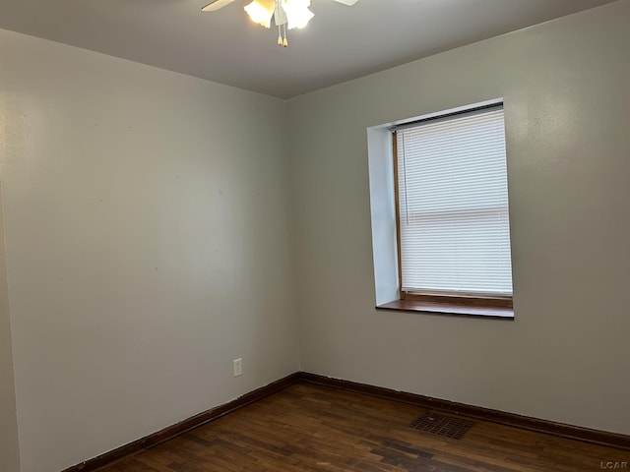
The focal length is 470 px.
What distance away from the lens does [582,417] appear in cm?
273

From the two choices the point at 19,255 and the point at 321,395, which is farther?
the point at 321,395

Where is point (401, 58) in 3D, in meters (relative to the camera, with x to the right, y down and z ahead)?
(0.59, -1.22, 3.23)

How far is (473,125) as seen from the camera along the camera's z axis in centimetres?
332

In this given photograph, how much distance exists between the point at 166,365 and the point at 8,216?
52.4 inches

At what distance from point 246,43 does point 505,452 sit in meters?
2.80

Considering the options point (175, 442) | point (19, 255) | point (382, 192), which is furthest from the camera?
point (382, 192)

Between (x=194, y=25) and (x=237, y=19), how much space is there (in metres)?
0.24

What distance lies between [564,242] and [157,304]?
2563 millimetres

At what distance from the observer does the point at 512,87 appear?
2.91m

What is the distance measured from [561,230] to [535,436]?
1241 mm

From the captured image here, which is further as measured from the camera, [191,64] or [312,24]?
[191,64]

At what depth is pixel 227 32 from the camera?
263 centimetres

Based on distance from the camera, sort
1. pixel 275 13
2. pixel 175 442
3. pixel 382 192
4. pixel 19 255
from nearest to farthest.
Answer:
pixel 275 13
pixel 19 255
pixel 175 442
pixel 382 192

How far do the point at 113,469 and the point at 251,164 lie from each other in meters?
2.30

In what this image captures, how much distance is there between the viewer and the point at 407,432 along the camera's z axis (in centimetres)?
298

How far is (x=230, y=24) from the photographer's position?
99.3 inches

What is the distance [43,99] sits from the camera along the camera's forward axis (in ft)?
8.56

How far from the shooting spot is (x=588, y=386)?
2.71 meters

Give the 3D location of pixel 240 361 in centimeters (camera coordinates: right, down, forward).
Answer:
(-57, 97, 362)

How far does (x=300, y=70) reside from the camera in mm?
3338

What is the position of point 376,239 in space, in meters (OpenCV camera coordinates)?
(0.48, 0.03, 3.64)

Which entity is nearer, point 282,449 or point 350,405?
point 282,449
